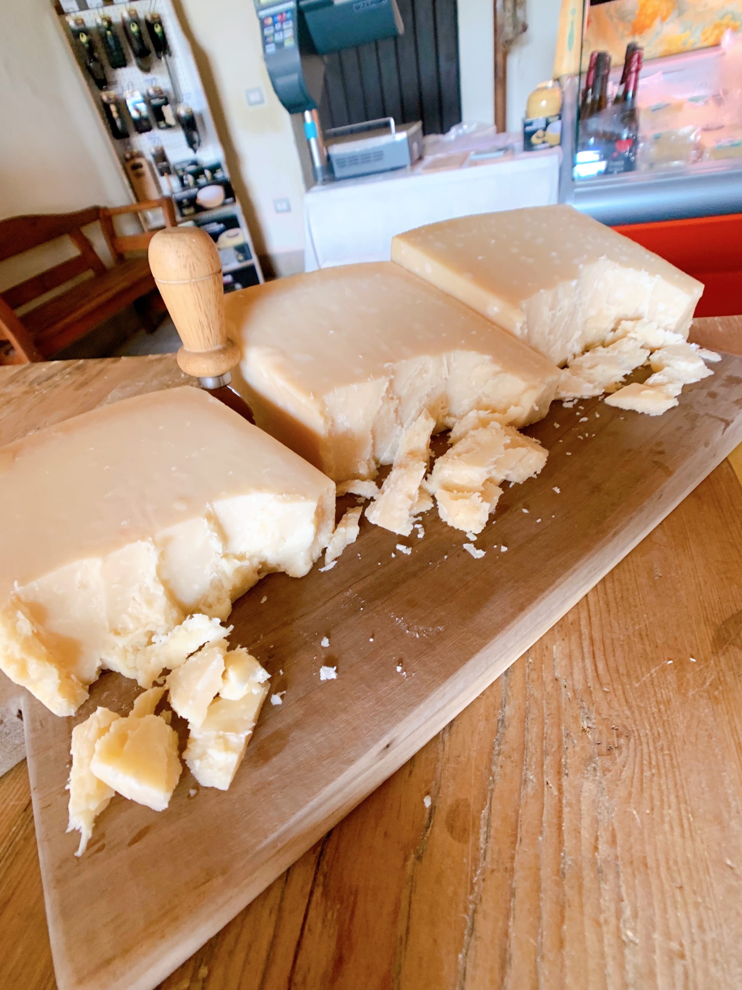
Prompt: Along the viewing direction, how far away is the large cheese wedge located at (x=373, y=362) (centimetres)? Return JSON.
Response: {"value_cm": 41}

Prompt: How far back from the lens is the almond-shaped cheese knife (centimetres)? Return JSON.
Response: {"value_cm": 37}

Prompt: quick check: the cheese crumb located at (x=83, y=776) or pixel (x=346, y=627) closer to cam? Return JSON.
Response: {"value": "cheese crumb located at (x=83, y=776)"}

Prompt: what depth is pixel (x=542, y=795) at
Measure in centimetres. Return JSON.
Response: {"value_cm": 28}

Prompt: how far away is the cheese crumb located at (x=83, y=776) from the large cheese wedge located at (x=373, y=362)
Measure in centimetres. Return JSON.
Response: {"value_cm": 28}

